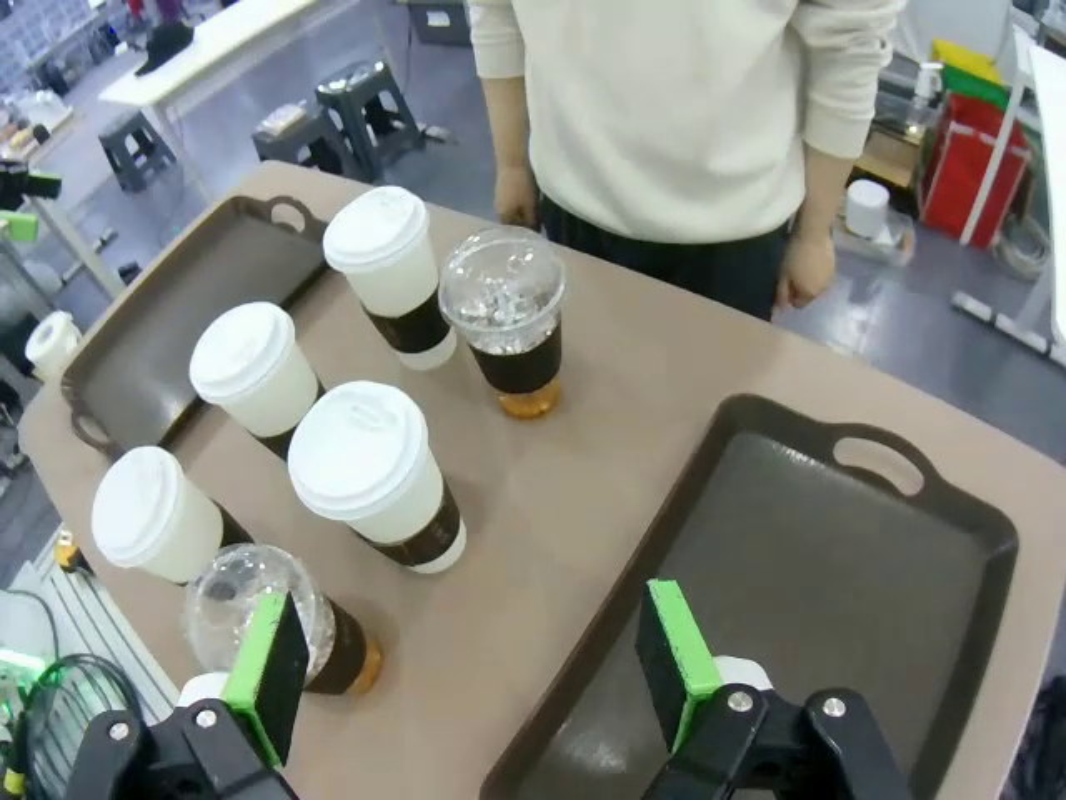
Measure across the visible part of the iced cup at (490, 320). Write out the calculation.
Physical size ≈ 8.3 cm
Edges: (447, 318), (560, 325)
Size in the image = √((560 - 447)² + (325 - 318)²) = 113 px
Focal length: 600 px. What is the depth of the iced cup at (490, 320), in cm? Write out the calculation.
Depth = focal length · physical size / size in the image = 600 · 8.3 / 113 = 44.1 cm
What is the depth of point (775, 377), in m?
0.512
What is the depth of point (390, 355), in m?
0.597
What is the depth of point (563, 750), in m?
0.376
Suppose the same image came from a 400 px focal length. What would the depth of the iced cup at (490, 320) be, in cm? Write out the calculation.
Depth = focal length · physical size / size in the image = 400 · 8.3 / 113 = 29.4 cm
